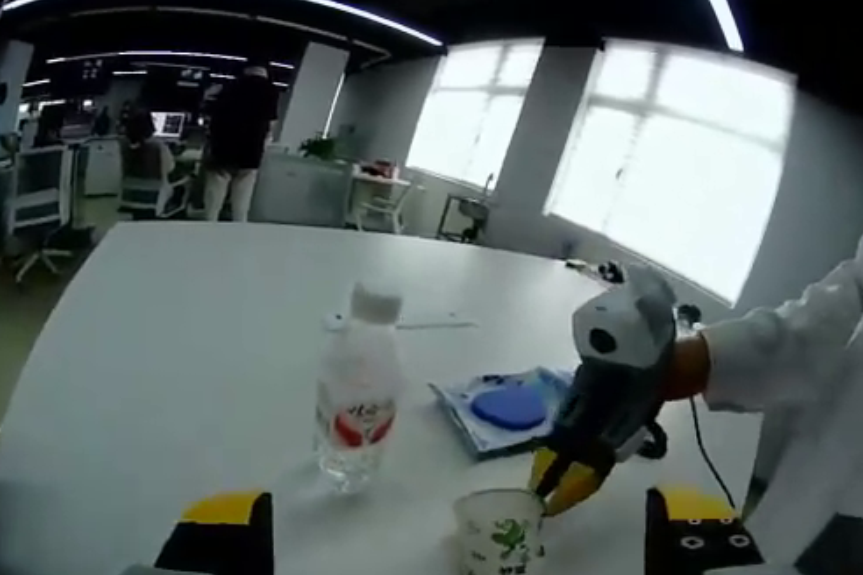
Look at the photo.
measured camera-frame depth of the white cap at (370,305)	22cm
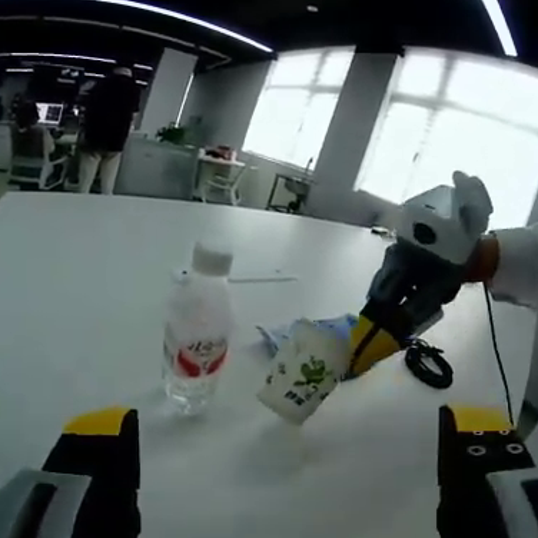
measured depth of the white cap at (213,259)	22cm
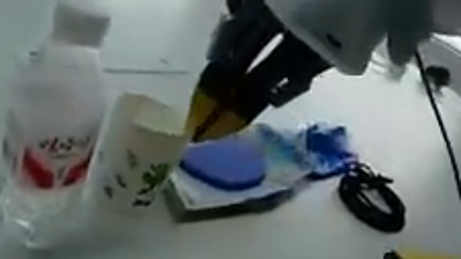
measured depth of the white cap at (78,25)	23cm
